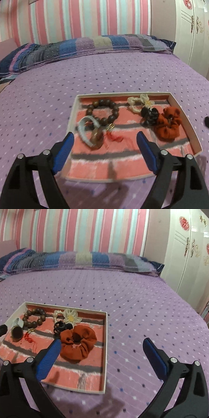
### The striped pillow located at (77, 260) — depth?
823mm

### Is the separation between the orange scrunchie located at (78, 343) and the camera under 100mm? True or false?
false

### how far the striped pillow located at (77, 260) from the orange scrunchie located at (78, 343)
845mm

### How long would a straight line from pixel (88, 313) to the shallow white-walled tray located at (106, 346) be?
139mm

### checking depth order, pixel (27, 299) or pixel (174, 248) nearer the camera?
pixel (27, 299)

